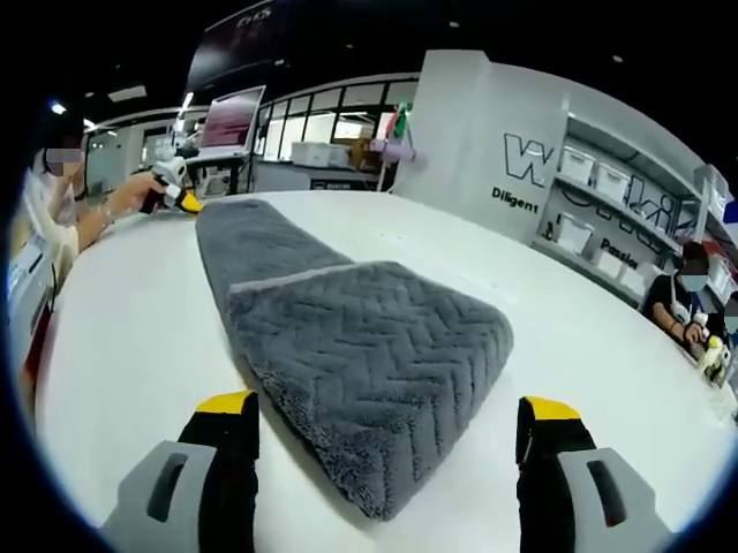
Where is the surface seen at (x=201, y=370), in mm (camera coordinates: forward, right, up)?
(129, -127, -58)

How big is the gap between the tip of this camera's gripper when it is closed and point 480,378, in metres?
0.05

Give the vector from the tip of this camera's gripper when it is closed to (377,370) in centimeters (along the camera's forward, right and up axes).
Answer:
(0.2, -1.4, 1.0)

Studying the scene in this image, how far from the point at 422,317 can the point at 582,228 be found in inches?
83.91

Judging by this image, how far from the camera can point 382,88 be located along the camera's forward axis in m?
3.03

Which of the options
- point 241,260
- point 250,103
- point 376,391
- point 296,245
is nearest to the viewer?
point 376,391

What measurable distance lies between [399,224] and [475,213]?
2185 millimetres

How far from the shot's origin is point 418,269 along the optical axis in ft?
1.19

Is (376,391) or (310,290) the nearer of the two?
(376,391)

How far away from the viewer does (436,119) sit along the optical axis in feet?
7.33

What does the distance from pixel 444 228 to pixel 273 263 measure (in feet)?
1.79

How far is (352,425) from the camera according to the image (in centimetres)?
9.3

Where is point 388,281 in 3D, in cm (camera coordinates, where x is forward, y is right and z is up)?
(22.4, 0.5, 0.5)

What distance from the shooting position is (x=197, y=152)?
18.49 inches

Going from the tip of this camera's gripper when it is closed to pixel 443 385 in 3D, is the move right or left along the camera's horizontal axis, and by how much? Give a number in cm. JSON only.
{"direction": "right", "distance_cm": 2.1}

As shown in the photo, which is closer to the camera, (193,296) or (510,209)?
(193,296)

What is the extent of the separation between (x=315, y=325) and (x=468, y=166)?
2.70 m

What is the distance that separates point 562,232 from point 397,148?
1.70 m

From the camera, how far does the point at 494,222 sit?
237.0 centimetres

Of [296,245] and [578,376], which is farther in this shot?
[296,245]

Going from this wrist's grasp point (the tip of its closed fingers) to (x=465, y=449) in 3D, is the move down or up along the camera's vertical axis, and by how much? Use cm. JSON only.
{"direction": "down", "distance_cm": 4.8}

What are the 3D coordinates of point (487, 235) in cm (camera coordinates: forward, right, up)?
(76.0, 35.2, 17.5)

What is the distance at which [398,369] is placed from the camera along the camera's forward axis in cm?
13.2

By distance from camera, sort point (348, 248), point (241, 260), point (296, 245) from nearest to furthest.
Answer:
point (241, 260)
point (296, 245)
point (348, 248)

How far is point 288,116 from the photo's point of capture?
4.34m

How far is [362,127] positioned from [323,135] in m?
0.98

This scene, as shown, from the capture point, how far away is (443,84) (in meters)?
2.02
